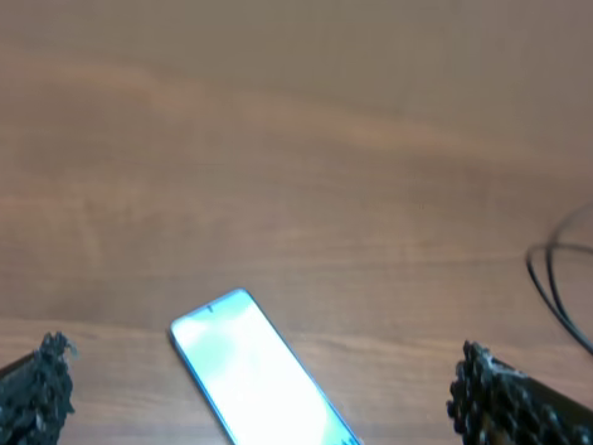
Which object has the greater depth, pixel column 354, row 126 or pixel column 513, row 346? Pixel column 354, row 126
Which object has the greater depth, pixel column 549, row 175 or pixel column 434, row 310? Pixel column 549, row 175
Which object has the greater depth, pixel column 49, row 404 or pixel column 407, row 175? Pixel column 407, row 175
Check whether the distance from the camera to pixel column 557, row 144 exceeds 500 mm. Yep
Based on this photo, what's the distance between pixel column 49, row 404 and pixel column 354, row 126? Around 545 mm
